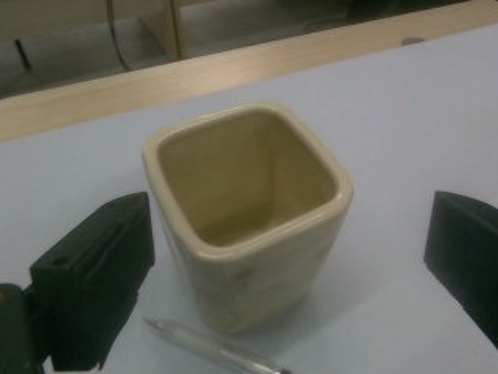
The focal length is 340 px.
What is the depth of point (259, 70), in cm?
42.1
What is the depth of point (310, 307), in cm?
22.2
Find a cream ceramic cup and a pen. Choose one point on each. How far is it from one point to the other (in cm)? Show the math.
Cream ceramic cup: pixel (251, 183), depth ≈ 22.0 cm
Pen: pixel (246, 359), depth ≈ 20.1 cm
Gap across the image ≈ 10.6 cm
Depth gap = 22.0 − 20.1 = 1.9 cm
Distance = √(gap across the image² + depth gap²) = √(10.6² + 1.9²) = 10.8 cm
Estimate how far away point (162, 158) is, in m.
0.165
